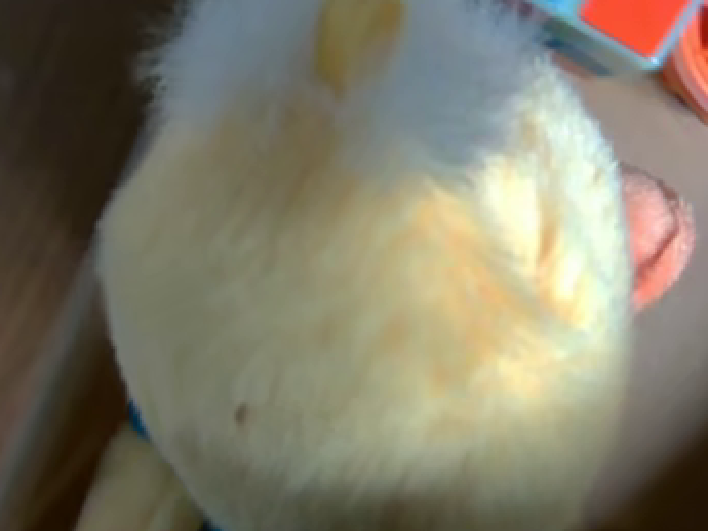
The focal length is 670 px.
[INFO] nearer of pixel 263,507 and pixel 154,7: pixel 263,507
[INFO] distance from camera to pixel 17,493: 22.1 cm
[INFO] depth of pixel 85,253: 19.9 cm
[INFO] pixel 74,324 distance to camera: 20.4 cm
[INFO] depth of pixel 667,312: 18.0 cm
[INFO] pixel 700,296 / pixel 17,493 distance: 21.9 cm
